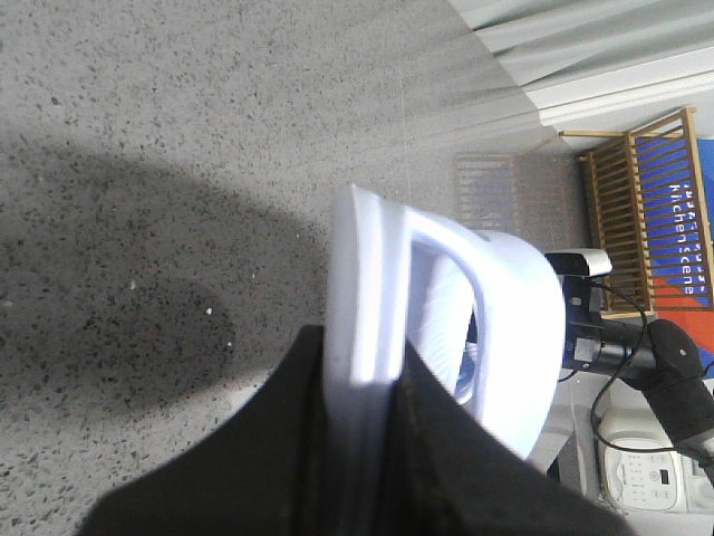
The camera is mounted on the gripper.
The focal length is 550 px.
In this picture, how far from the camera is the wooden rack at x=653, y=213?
1.546 m
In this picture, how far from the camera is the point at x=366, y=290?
0.100 m
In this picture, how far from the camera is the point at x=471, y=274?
0.140 m
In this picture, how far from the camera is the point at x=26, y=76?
0.210 m
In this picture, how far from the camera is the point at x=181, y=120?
0.278 m
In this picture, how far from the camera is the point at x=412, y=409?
0.083 m
